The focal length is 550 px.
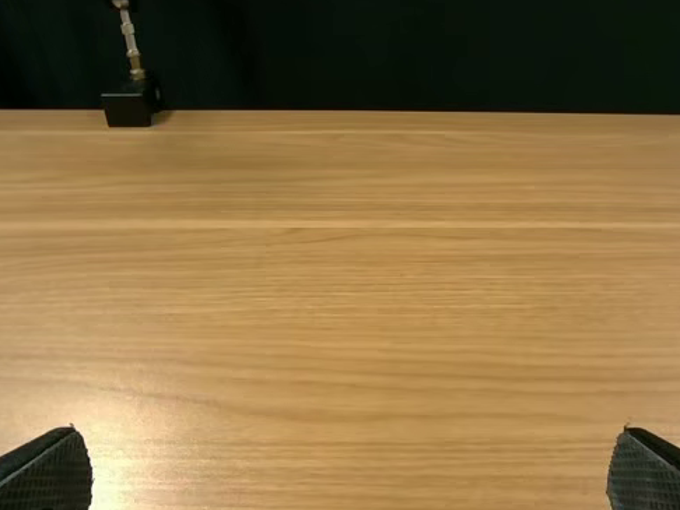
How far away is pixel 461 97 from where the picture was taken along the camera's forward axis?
804mm

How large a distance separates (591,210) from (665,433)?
0.708ft

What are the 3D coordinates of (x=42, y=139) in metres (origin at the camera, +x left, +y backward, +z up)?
(0.298, -0.546, 0.117)

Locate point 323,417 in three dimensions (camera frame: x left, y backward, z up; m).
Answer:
(0.008, -0.275, -0.082)

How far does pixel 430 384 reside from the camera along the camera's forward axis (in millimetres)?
291

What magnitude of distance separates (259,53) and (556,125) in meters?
0.418

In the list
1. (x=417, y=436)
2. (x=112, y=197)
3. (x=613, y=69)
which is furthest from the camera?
(x=613, y=69)

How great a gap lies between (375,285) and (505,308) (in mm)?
84

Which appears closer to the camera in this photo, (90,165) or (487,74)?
(90,165)

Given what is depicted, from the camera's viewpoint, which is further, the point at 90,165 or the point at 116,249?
the point at 90,165

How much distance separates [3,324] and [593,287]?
37.5cm

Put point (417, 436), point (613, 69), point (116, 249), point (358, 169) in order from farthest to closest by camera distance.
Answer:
point (613, 69), point (358, 169), point (116, 249), point (417, 436)

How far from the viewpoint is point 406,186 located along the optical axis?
468mm

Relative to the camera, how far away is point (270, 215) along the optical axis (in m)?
0.429

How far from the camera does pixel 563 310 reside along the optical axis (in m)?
0.339

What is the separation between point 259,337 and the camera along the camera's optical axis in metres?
0.320

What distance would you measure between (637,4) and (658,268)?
0.530m

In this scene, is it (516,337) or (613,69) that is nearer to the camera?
(516,337)

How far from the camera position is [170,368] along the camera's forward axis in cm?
30.1

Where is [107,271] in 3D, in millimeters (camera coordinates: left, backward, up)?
(159, -372, -12)

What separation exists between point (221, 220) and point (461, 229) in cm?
18.4

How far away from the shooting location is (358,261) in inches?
14.98

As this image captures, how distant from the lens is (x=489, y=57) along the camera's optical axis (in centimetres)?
76.8
